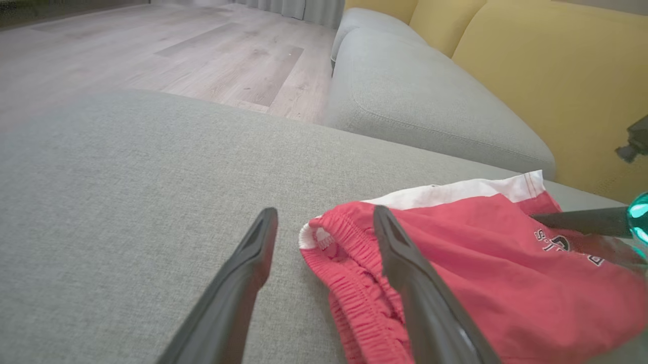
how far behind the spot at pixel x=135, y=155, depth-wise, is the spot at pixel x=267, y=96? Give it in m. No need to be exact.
1.02 m
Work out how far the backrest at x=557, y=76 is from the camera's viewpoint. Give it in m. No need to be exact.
0.69 m
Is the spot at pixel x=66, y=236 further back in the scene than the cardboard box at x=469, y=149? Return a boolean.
The camera can't see the cardboard box from here.
